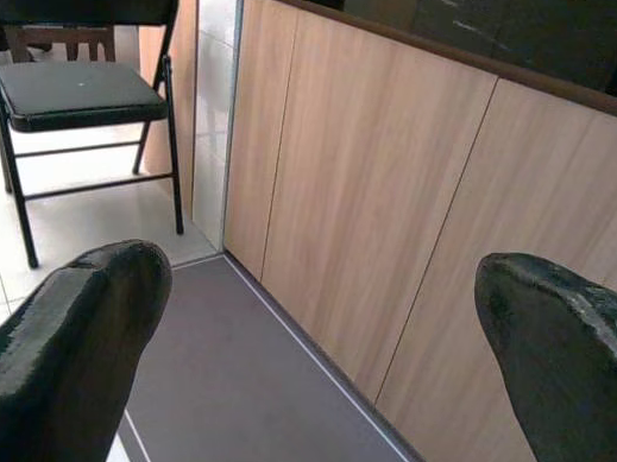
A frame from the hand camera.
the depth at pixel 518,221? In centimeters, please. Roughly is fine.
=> Around 69 cm.
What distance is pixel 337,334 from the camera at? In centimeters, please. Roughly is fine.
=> Around 111 cm.
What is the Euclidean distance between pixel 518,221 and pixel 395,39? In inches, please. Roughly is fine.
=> Around 14 in.
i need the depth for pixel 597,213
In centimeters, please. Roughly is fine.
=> Around 61 cm.
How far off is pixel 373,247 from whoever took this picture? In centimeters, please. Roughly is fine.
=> Around 94 cm.
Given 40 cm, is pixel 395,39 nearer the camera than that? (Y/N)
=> N.
